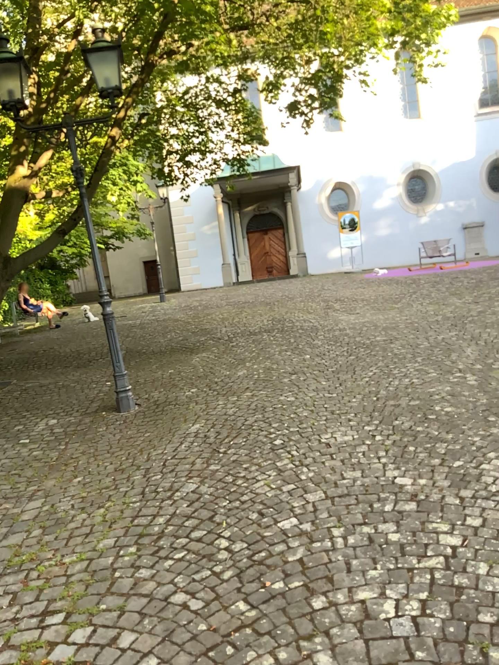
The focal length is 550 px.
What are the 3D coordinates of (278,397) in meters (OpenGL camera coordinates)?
(0.27, -0.66, -4.99)

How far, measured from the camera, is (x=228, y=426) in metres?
4.43

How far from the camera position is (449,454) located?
313 cm

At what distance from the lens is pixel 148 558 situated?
2.54m

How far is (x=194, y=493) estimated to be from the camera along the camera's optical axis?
126 inches

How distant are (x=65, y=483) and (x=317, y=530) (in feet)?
6.52

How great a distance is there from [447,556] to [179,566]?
1.13 meters

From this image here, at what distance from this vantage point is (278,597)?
6.89 ft

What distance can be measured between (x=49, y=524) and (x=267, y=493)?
1.25 m

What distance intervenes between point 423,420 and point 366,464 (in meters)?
0.79

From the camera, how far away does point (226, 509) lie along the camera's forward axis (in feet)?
9.61

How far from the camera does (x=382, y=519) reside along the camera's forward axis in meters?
2.53

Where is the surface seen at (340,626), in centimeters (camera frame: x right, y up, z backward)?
(32, -103, -189)

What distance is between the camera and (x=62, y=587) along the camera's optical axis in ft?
7.97

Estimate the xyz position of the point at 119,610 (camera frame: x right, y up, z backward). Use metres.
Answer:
(-0.51, -1.14, -2.19)

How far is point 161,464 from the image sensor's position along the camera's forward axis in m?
3.80
